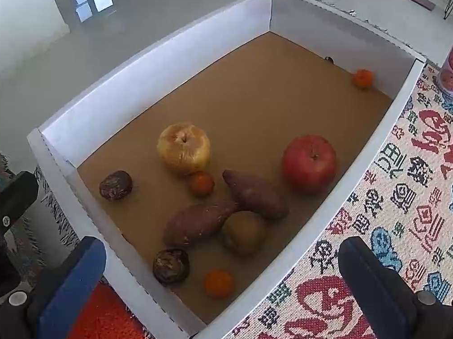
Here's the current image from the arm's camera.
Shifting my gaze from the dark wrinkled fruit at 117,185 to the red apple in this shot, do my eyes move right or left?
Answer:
Right
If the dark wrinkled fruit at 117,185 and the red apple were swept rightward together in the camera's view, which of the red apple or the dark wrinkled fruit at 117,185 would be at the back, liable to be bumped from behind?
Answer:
The dark wrinkled fruit
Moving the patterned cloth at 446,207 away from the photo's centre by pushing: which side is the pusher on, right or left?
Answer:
Left
